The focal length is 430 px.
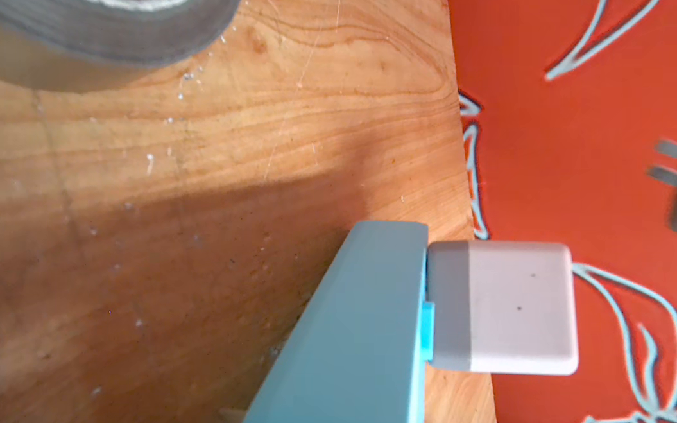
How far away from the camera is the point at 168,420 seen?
9.7cm

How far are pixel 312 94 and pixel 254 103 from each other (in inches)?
1.55

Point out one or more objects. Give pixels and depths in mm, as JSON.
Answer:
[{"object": "blue socket", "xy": [332, 415], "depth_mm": 79}]

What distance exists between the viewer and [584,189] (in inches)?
16.73

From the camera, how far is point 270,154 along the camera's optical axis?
0.465 ft

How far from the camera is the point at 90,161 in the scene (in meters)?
0.086

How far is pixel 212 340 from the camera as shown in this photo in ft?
0.364

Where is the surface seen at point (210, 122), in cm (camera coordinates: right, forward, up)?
(-3.5, 11.8, 2.2)

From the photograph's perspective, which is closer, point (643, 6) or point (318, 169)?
point (318, 169)

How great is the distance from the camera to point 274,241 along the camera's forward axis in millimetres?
139

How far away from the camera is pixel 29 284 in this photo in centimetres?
7.4

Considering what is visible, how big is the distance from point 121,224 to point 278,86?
77 millimetres

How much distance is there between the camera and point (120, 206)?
9.1 centimetres

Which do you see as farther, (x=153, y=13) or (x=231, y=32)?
(x=231, y=32)

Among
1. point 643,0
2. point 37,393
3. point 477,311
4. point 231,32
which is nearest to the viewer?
point 37,393

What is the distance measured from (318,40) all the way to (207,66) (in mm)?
72

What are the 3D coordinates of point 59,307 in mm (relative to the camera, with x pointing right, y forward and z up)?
(-53, 78, -17)
